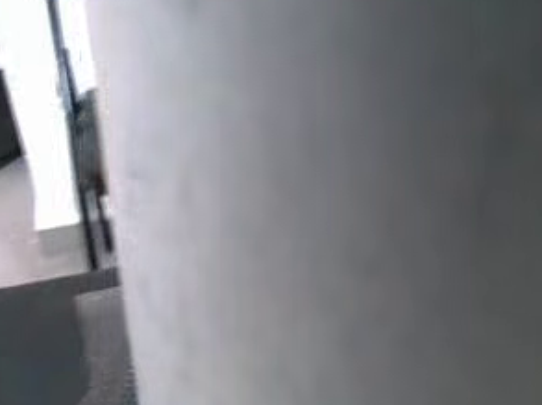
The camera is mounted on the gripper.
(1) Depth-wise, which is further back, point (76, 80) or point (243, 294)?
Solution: Point (76, 80)
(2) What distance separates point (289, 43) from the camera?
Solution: Around 43 mm
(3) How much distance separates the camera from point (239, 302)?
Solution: Around 51 mm
